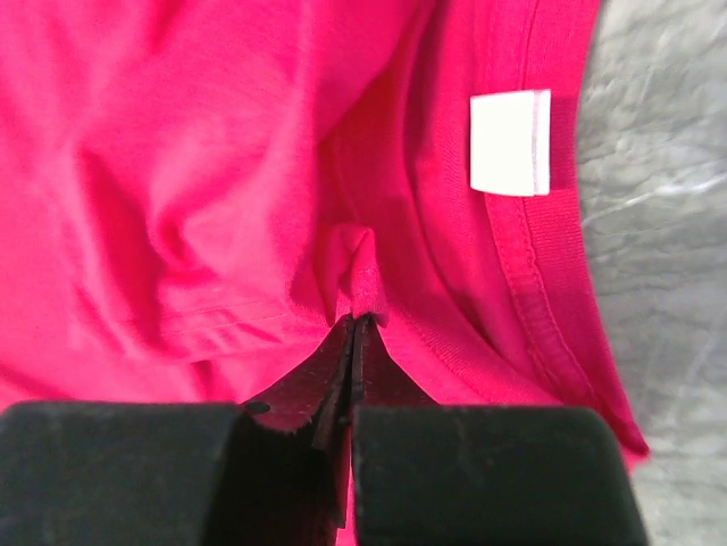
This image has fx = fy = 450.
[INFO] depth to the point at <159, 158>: 16.5cm.
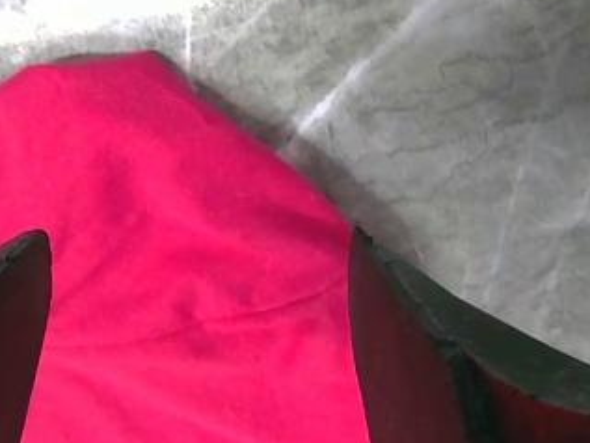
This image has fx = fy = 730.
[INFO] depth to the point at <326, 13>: 18.6cm.
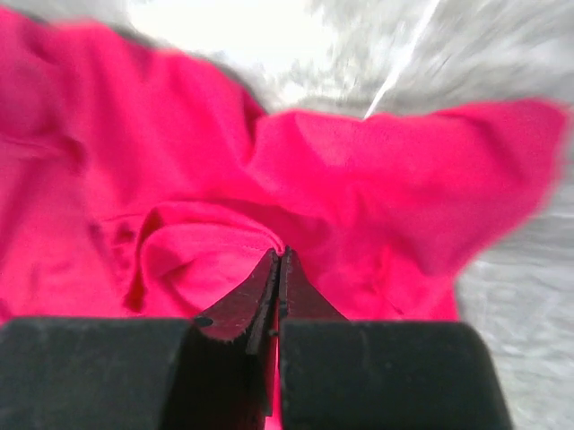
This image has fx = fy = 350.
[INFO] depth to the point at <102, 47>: 17.5cm.
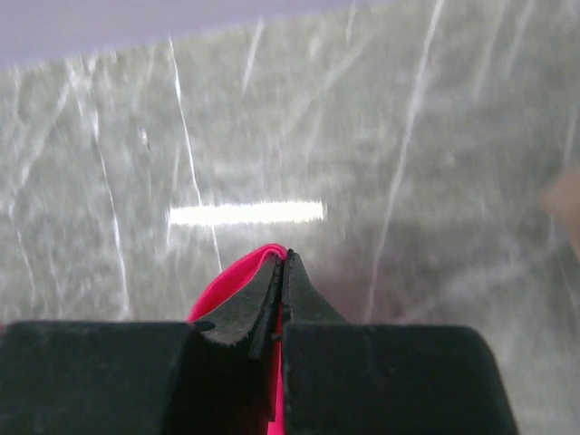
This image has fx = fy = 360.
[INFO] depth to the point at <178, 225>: 33.9cm.
